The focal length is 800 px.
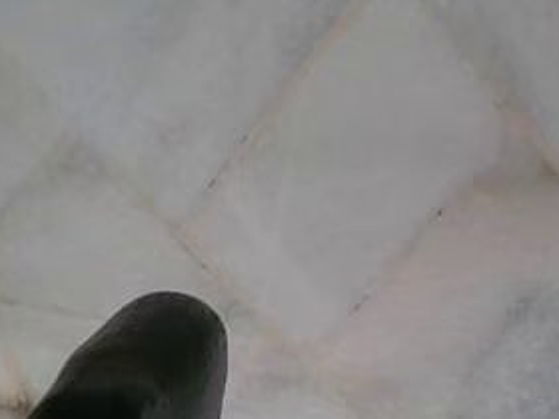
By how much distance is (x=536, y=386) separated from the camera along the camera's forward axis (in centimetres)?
57.4

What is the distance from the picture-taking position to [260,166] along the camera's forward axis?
60.5cm

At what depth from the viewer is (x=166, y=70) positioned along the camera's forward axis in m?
0.611

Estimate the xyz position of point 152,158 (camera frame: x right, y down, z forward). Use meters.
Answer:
(-0.092, -0.036, 0.625)

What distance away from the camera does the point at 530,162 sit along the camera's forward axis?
21.78 inches

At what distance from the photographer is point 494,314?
22.66 inches

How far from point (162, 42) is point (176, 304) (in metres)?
0.528

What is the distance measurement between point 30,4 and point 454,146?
1.061 ft

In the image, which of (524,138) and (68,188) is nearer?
(524,138)

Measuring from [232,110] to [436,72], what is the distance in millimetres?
151

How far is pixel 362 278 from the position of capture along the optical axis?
59.8 cm

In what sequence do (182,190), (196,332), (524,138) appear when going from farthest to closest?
(182,190), (524,138), (196,332)

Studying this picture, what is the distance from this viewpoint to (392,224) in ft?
1.920

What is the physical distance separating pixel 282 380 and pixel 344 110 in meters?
0.215

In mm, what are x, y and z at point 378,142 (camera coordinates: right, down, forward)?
(72, -47, 580)

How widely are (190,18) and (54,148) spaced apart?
0.146 m

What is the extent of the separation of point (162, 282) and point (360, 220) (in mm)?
166

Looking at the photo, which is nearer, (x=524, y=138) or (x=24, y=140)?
(x=524, y=138)

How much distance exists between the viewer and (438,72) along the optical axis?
56.1 cm

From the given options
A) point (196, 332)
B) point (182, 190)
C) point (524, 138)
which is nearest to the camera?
point (196, 332)

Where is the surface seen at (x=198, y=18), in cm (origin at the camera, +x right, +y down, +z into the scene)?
(-5.4, -13.3, 59.9)

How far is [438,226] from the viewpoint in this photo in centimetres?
57.7

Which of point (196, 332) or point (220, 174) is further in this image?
point (220, 174)
